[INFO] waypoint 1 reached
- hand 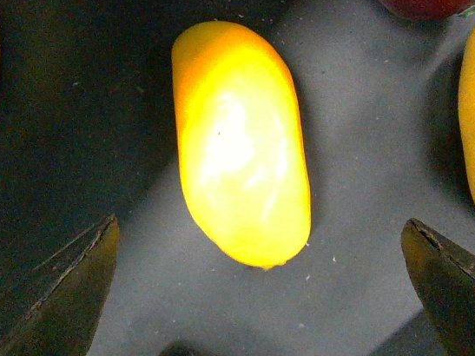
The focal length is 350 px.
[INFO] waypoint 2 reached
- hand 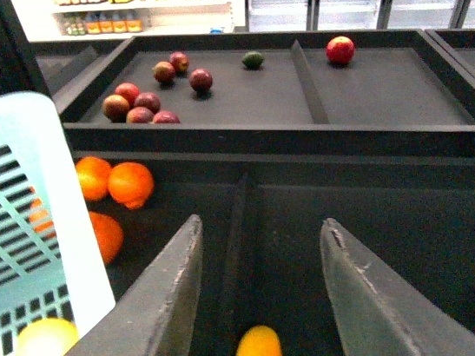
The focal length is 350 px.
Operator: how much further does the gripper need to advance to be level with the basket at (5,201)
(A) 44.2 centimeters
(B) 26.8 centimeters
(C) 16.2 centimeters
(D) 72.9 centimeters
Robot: (C)
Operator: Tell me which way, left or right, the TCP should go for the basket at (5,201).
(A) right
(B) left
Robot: (B)
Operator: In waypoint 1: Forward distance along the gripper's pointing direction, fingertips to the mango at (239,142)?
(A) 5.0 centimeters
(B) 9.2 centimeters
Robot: (A)
